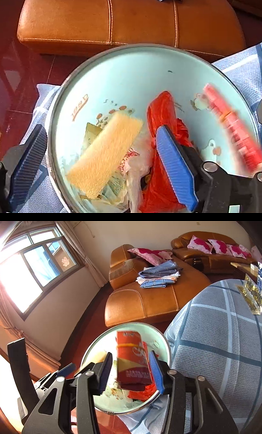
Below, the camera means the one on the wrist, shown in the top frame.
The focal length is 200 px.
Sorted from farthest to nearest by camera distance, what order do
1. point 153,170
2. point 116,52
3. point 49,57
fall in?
point 49,57, point 153,170, point 116,52

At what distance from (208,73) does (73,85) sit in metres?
0.163

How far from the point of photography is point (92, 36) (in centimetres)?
65.8

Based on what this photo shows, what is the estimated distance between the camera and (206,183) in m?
0.078

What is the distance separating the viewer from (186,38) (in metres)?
0.703

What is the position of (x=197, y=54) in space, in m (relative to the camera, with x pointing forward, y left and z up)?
(0.727, -0.264, 0.194)

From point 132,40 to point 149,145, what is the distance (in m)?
0.514

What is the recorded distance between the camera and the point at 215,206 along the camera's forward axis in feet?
0.203

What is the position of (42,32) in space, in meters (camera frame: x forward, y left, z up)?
(0.633, 0.320, 0.266)

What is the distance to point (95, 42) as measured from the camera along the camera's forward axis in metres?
0.668

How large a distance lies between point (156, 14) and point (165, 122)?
568 mm

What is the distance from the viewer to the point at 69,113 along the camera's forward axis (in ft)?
0.647

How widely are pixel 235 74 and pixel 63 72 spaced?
0.817 meters

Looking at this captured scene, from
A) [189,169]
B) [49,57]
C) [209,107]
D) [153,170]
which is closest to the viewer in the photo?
[189,169]

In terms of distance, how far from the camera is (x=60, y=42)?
66.0 cm

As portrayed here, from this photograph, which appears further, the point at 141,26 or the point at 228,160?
the point at 141,26

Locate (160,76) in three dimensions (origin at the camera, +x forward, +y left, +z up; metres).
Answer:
(0.264, -0.040, 0.039)

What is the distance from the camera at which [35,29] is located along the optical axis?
0.628 m

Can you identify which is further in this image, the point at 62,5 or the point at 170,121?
the point at 62,5

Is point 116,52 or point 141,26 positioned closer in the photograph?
point 116,52

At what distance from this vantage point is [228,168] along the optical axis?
214 mm

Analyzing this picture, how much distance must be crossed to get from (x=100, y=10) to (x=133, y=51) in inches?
21.07
